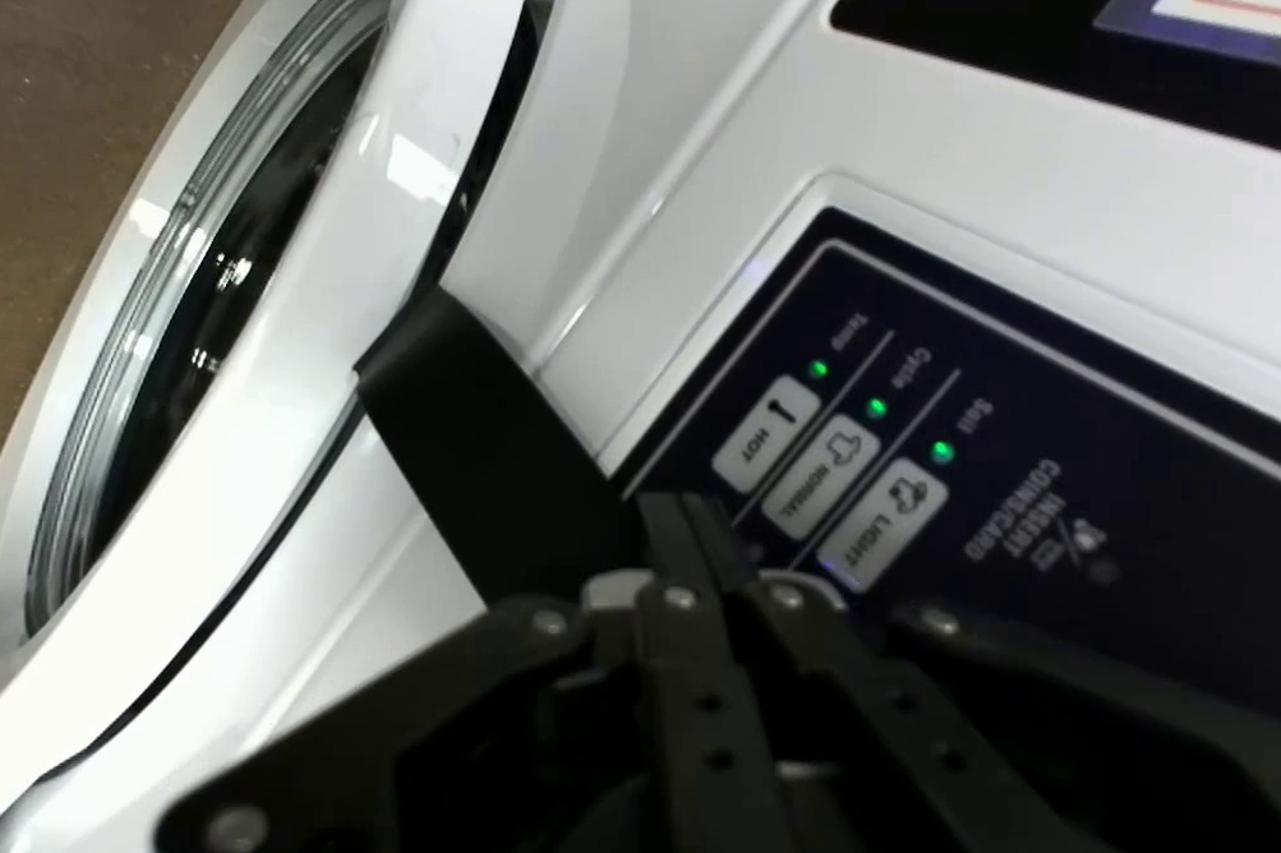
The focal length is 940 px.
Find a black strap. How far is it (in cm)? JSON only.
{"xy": [498, 451], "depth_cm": 21.8}
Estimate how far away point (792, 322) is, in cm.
18.8
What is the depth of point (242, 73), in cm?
62.4
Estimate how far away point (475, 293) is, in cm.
29.7
